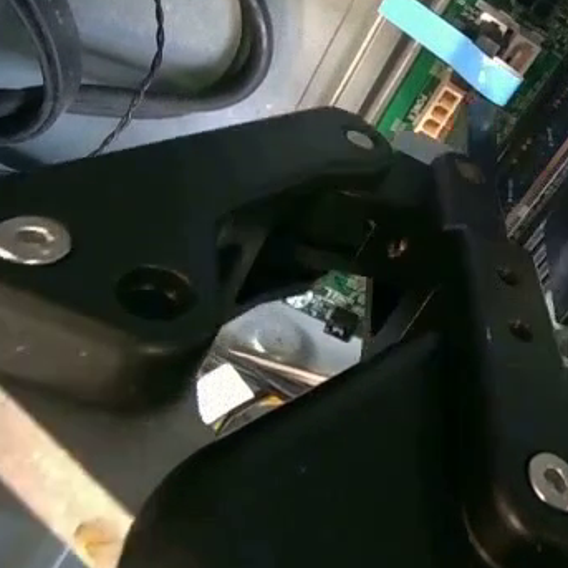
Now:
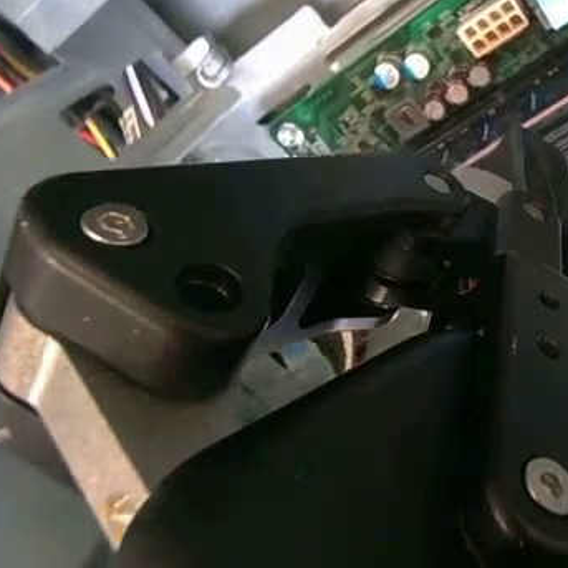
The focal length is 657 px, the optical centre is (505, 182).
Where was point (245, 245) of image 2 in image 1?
on the gripper
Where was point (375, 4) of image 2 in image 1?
hidden
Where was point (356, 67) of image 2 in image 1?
hidden
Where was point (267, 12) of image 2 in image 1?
hidden
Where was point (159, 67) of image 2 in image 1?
hidden
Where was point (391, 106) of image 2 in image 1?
hidden
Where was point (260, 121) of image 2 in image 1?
hidden
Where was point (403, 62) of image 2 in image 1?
hidden
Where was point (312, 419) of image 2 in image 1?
on the gripper
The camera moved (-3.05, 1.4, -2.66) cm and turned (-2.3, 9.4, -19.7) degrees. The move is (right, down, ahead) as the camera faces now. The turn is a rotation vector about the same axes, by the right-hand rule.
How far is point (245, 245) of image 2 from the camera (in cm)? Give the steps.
Match in image 1: it moves with the camera, so can't triangulate
Depth ≈ 7.7 cm
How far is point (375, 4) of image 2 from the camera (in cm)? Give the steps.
Match in image 1: hidden, so can't triangulate
Depth ≈ 20.2 cm
